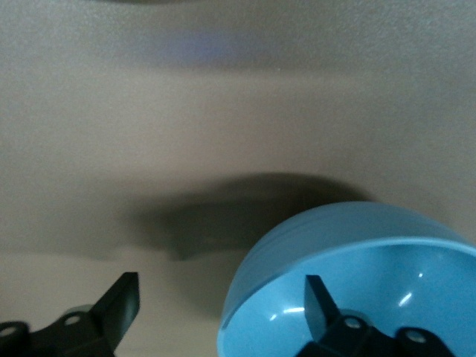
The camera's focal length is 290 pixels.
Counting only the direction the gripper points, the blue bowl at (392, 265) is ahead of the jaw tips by 9 millimetres.
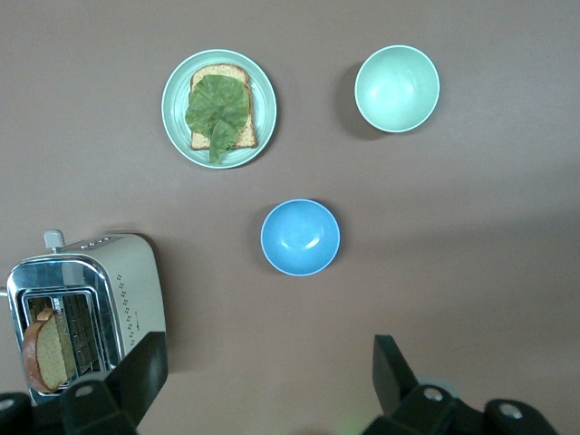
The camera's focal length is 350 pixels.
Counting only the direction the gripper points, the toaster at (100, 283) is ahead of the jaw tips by 330 millimetres.
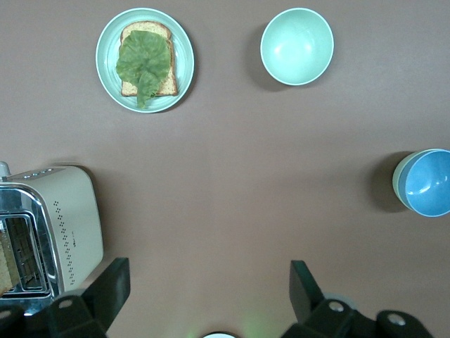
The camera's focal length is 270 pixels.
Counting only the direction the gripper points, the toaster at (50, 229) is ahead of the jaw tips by 299 millimetres.
